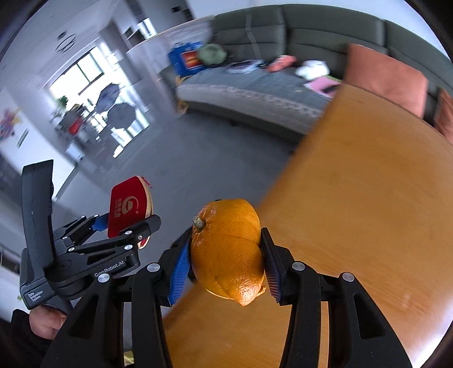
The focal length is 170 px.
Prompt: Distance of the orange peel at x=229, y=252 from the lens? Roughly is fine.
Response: Roughly 9 cm.

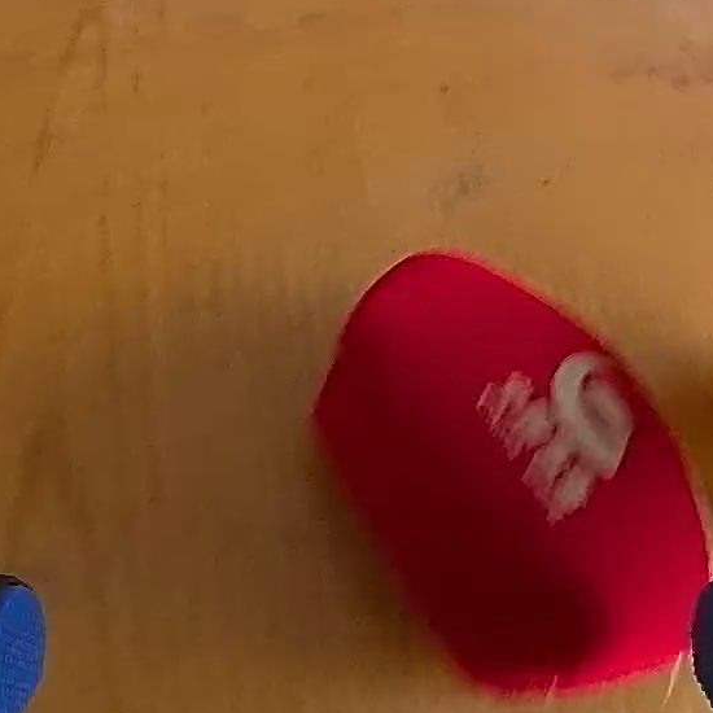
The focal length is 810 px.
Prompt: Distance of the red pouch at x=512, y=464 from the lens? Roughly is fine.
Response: Roughly 12 cm.

